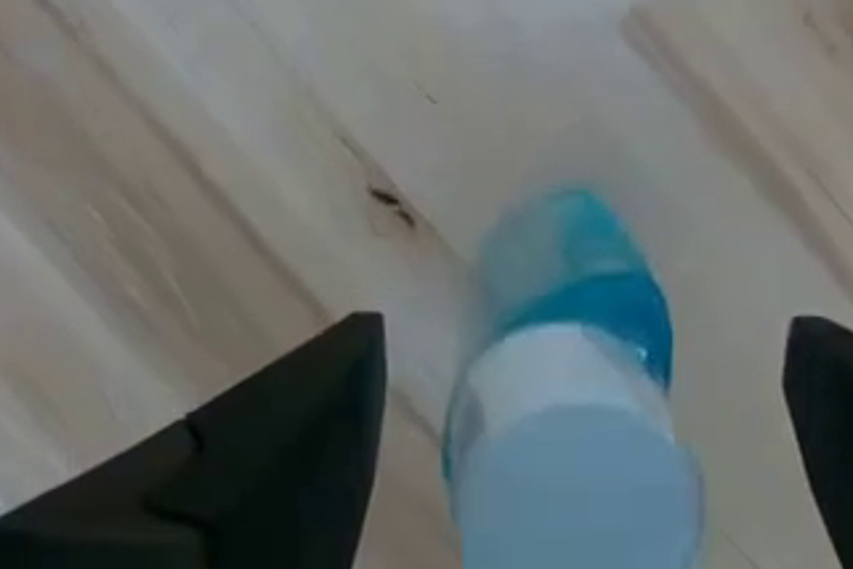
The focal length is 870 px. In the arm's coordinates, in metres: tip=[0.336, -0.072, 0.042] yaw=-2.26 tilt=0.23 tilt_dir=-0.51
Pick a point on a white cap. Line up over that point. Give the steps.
White cap: at (567, 408)
Spot straight below the gripper: (590, 348)
Error right in the image: about -0.003 m
Error up in the image: about 0.005 m, ignoring height (the point only appears below the landing spot because of the viewpoint)
Image right, in the arm's axes = (cos(yaw), sin(yaw)) = (cos(-2.26), sin(-2.26)) = (-0.636, -0.772)
Image up, in the arm's axes = (-sin(yaw), cos(yaw)) = (0.772, -0.636)
Move = error right * image right + error up * image up = -0.003 * (-0.636, -0.772) + 0.005 * (0.772, -0.636) = (0.006, -0.001) m
New position = tip + move = (0.336, -0.072) + (0.006, -0.001) = (0.342, -0.073) m
Distance to move = sqrt(0.006^2 + (-0.001)^2) = 0.006 m
Lined up before moving (within 0.02 m)? 0.006 < 0.02, so yes
